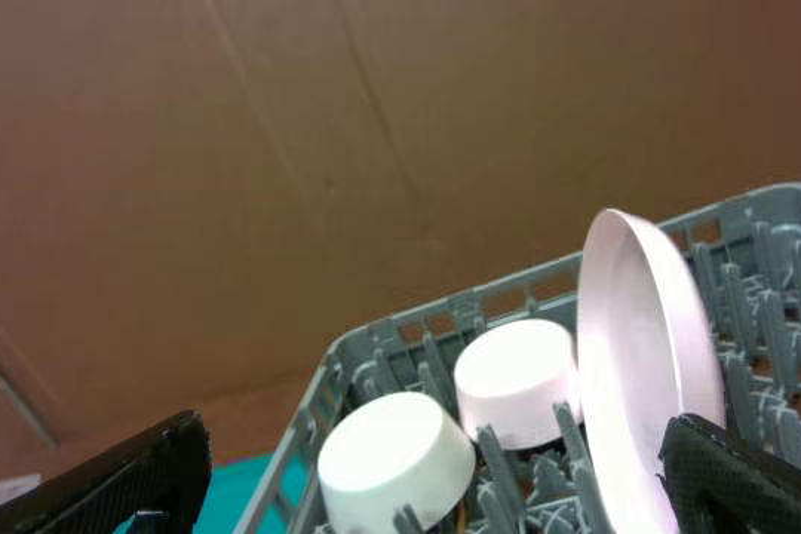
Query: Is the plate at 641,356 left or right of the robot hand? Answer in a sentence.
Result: Compared with the jaws, the plate at 641,356 is off to the right.
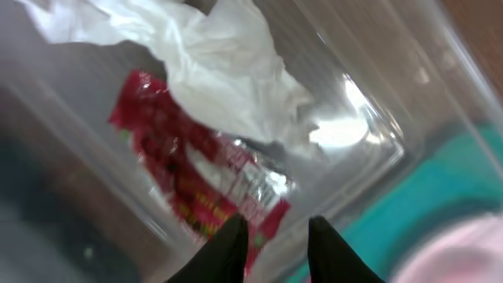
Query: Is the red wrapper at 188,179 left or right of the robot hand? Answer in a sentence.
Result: Compared with the jaws, the red wrapper at 188,179 is off to the left.
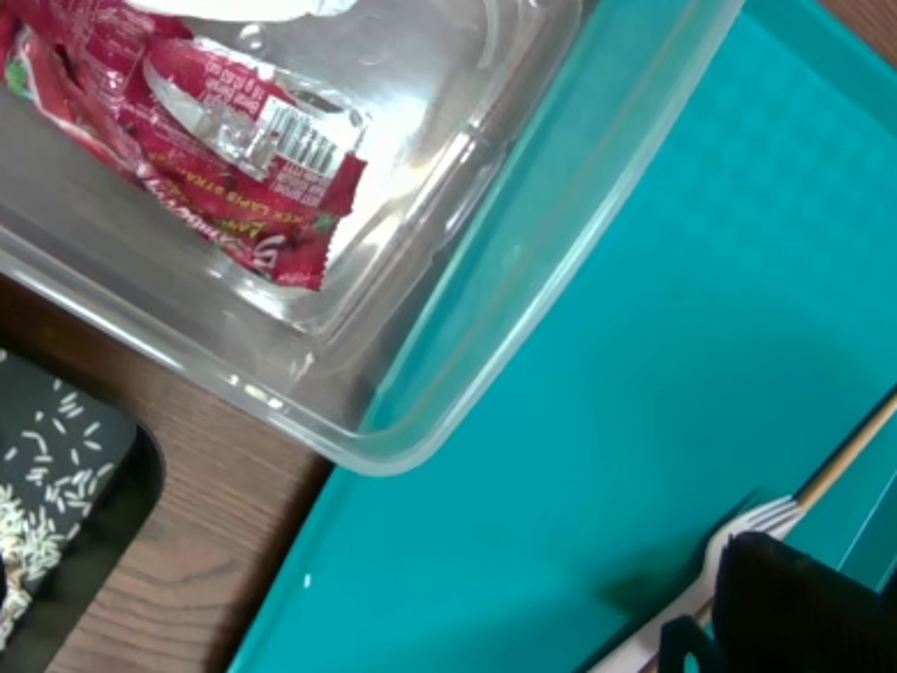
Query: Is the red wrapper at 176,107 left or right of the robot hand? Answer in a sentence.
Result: Compared with the jaws, the red wrapper at 176,107 is off to the left.
